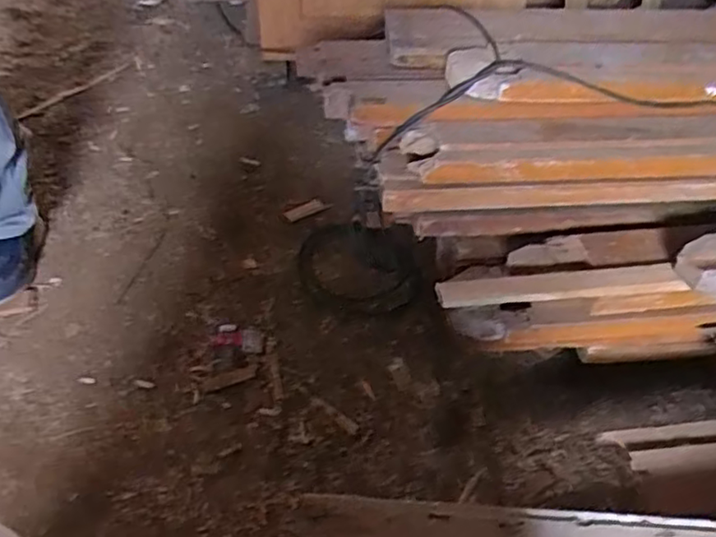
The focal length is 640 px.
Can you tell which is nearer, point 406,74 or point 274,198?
point 406,74

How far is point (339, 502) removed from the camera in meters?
0.76

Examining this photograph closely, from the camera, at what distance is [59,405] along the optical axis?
3.396ft

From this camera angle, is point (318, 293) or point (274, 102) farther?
point (274, 102)

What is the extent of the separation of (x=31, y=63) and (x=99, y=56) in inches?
8.13

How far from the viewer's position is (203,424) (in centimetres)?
101.1

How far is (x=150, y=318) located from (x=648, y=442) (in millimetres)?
833

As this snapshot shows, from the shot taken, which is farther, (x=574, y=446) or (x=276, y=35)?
(x=276, y=35)

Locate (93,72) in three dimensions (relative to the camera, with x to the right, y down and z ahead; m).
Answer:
(-0.714, -0.528, 1.718)

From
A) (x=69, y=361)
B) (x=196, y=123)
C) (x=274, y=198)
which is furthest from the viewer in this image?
(x=196, y=123)

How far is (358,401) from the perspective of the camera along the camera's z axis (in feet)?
3.42

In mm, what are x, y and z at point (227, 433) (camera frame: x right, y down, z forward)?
(-206, 260, 1003)

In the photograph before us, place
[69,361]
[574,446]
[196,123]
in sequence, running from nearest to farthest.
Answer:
1. [574,446]
2. [69,361]
3. [196,123]

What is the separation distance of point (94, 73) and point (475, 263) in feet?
4.14

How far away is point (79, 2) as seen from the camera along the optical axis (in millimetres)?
2005

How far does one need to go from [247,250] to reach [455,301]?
0.56m

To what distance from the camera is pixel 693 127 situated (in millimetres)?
975

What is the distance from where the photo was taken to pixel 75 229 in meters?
1.34

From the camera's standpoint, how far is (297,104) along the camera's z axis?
159.6 centimetres

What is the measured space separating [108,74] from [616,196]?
1370 millimetres

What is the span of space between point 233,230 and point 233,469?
0.53 metres

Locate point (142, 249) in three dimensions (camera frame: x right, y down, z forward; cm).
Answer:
(-43.1, -3.8, 127.5)

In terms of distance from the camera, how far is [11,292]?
1.17 metres
